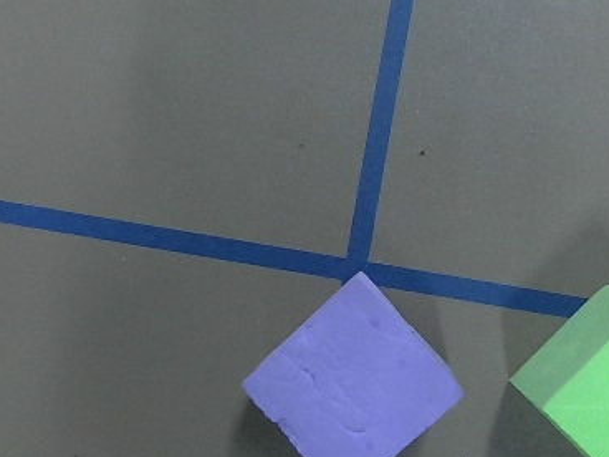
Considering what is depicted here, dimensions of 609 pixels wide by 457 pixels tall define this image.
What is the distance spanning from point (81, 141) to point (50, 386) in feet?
0.366

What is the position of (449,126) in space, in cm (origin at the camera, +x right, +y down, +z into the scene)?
(6.5, -4.6, 33.9)

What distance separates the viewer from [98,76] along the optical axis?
352 mm

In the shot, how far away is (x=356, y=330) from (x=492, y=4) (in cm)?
16.2

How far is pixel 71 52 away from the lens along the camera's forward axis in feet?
1.157

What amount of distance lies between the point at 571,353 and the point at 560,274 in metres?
0.050

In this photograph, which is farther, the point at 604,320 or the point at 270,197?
the point at 270,197

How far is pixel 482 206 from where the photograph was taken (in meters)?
0.337

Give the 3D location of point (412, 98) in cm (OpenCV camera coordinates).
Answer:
(4.9, -5.8, 34.1)

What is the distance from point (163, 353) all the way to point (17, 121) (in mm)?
125

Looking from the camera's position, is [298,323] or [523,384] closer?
[523,384]

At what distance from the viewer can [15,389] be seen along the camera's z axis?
35.2 centimetres

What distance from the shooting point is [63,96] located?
35.3cm

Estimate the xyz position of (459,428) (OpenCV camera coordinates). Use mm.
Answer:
(68, 88, 336)

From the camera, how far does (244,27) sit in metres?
0.347

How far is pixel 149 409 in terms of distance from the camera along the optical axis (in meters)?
0.347

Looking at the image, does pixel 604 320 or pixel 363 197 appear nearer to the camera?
pixel 604 320

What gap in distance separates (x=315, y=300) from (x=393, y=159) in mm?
72

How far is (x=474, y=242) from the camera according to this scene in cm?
33.7

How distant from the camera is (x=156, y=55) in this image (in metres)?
0.350

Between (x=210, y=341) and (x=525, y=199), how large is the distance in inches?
6.07
